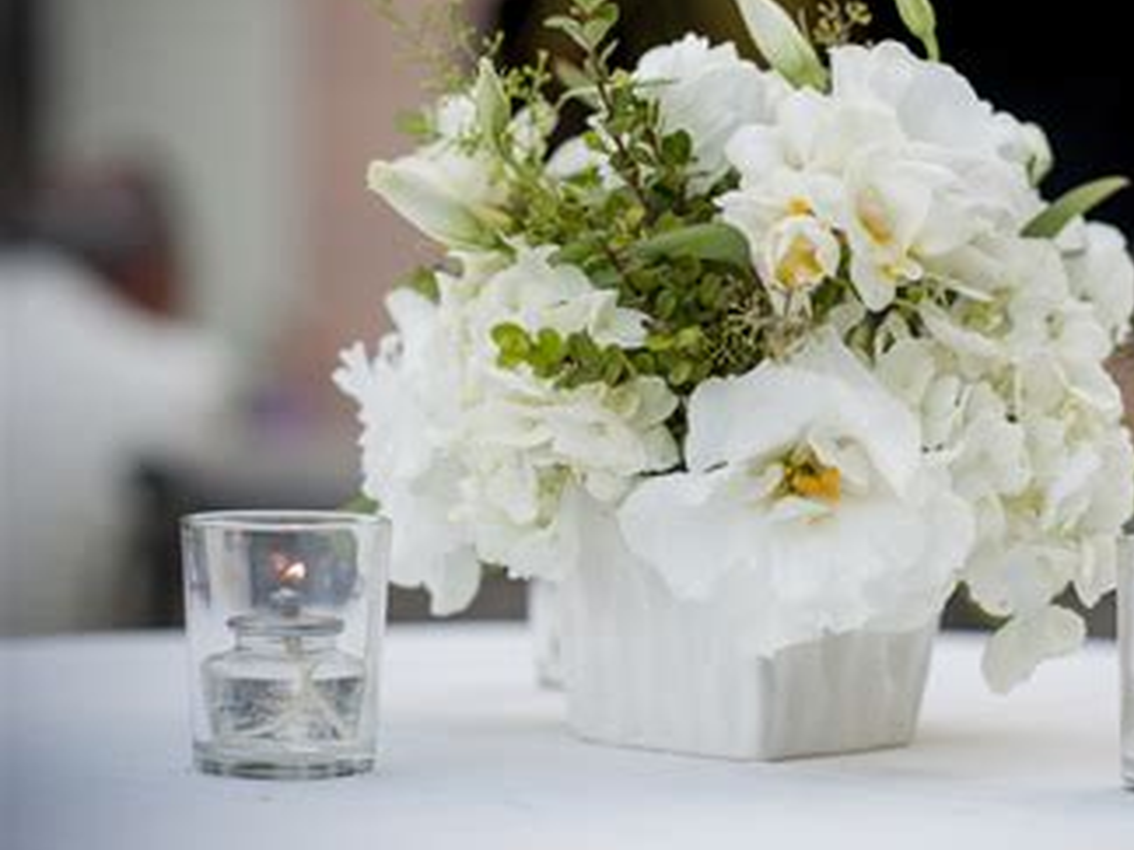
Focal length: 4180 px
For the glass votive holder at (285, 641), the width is 5 cm.
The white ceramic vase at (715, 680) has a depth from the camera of 118 cm.
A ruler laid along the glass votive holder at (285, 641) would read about 7 cm.
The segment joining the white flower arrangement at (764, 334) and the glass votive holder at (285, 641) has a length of 16 cm.
